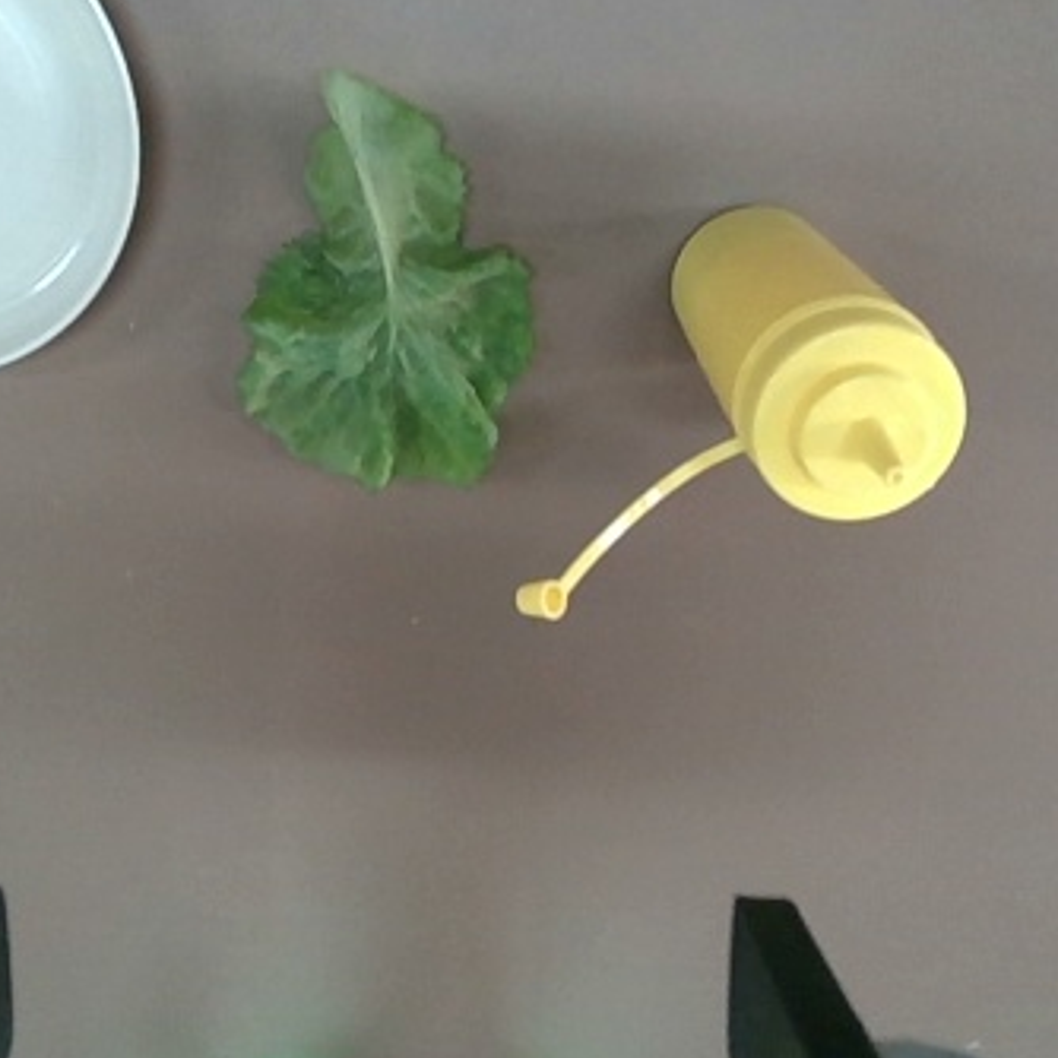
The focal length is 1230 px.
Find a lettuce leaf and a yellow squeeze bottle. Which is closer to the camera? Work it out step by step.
Lettuce leaf: pixel (388, 331), depth ~ 49.3 cm
Yellow squeeze bottle: pixel (841, 394), depth ~ 34.0 cm
Depths: 34.0 < 49.3
Closer to the camera: yellow squeeze bottle
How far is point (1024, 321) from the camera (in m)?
0.505
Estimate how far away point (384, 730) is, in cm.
59.0
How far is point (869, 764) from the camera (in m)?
0.595
